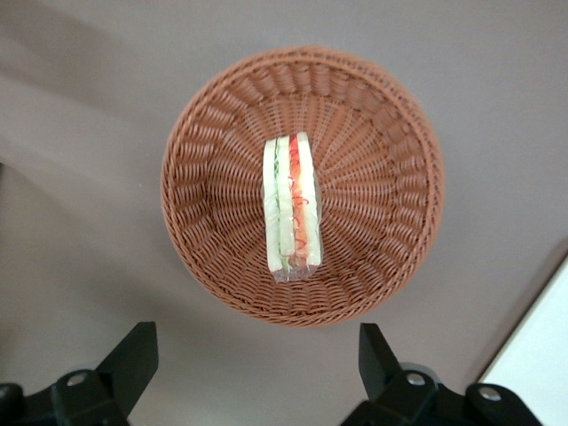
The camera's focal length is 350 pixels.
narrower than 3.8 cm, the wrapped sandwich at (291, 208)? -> nope
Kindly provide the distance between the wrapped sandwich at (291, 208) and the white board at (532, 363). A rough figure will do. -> about 39 cm
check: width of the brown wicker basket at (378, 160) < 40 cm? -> yep
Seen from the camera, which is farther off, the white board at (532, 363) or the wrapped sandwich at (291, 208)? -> the white board
